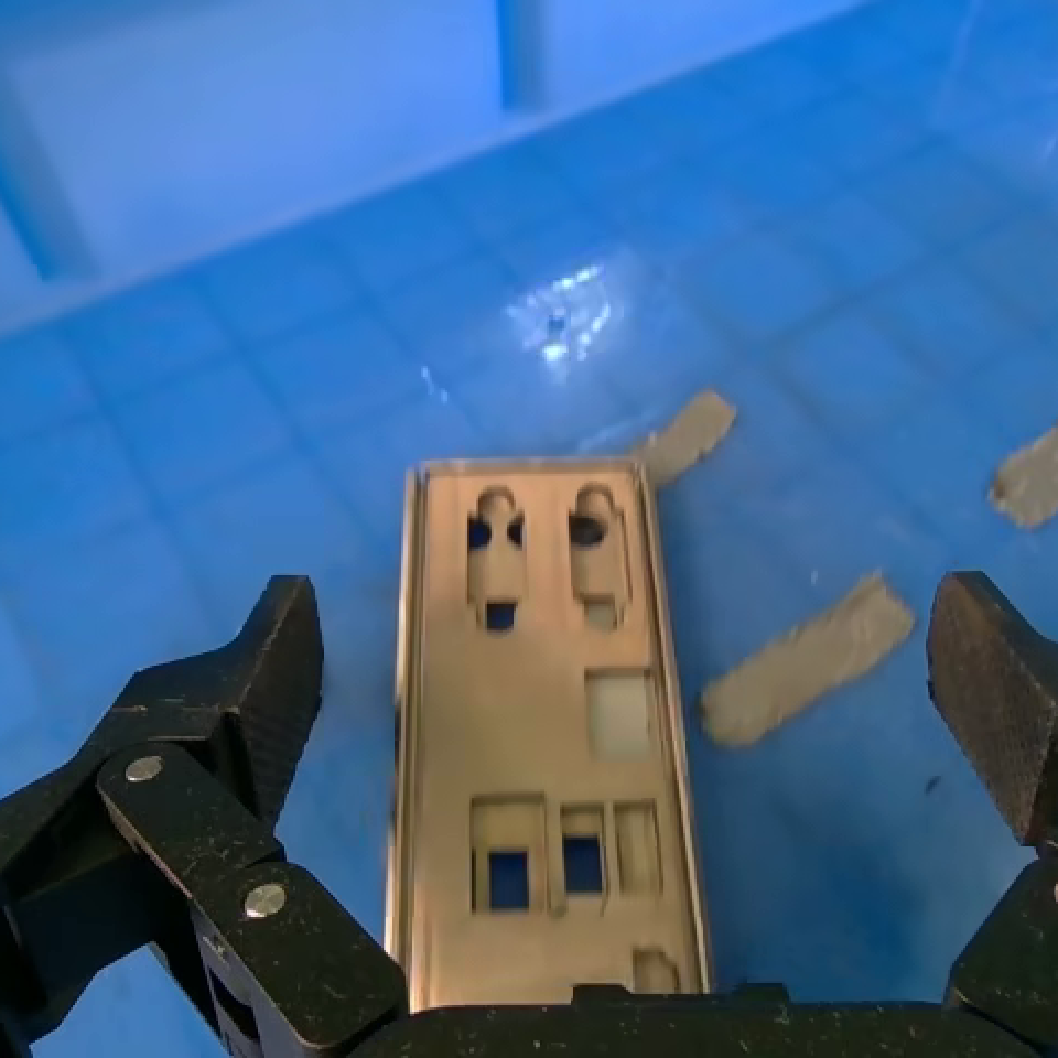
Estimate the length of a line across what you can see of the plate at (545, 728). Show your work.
Real size ≈ 4.5 cm
Edges: (398, 737), (682, 722)
Size in pixels = √((682 − 398)² + (737 − 722)²) = 284 px
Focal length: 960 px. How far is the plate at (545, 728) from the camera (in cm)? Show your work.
Depth = focal length × real size / size in pixels = 960 × 4.5 / 284 = 15.2 cm
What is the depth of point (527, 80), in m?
0.238
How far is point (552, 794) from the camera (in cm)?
14.6
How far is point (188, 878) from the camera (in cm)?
8.7
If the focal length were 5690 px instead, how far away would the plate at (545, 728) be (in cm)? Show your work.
Depth = focal length × real size / size in pixels = 5690 × 4.5 / 284 = 90.2 cm
